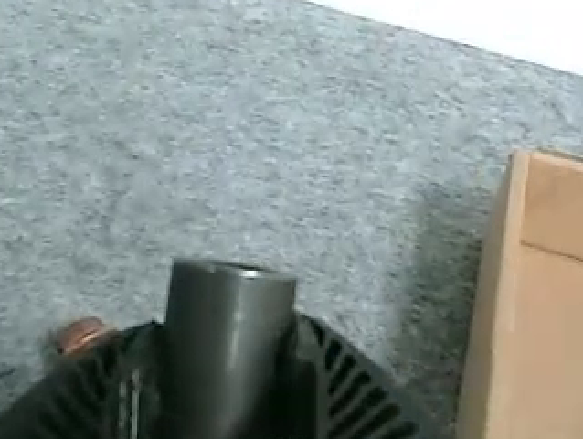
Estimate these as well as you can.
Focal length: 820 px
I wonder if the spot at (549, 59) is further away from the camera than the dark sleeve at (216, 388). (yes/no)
Yes.

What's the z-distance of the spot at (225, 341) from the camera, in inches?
Approx. 4.8 inches.

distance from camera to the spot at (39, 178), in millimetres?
Approx. 292 millimetres.

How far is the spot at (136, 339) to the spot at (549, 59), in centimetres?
Approx. 36.1 centimetres.

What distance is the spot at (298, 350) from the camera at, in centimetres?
Approx. 12.0 centimetres.

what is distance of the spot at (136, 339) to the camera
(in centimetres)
Approx. 12.1 centimetres.

